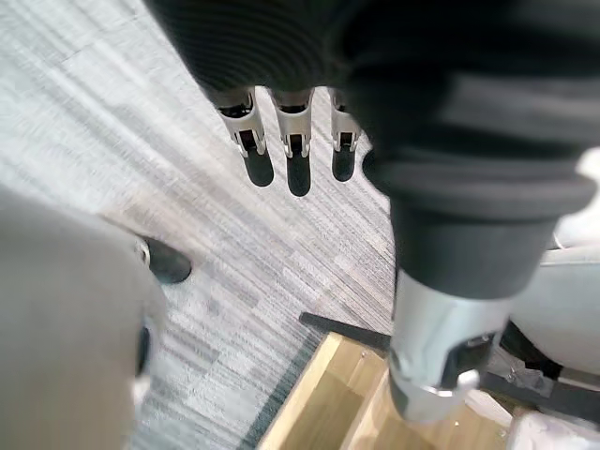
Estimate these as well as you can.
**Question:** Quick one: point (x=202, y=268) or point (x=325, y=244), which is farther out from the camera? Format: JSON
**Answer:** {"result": "point (x=325, y=244)"}

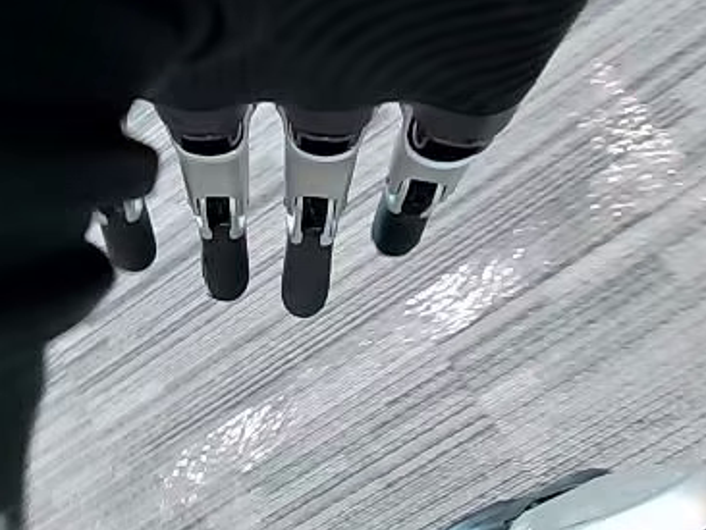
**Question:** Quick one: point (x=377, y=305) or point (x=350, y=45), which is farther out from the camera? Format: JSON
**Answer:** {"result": "point (x=377, y=305)"}

